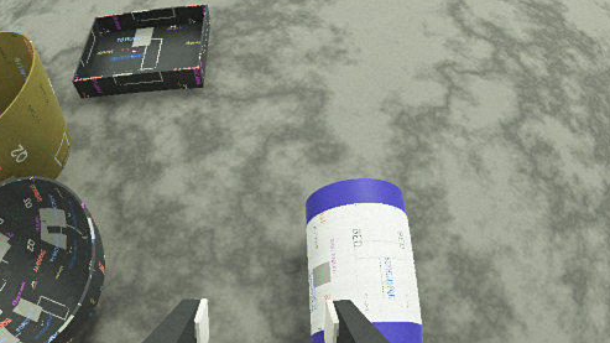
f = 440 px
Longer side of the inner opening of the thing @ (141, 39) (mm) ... 106
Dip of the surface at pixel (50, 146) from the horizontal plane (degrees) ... 82
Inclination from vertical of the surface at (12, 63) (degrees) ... 6
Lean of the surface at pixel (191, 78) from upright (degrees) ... 0
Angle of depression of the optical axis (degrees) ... 59
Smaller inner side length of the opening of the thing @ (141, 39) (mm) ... 81
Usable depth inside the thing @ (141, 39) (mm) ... 21
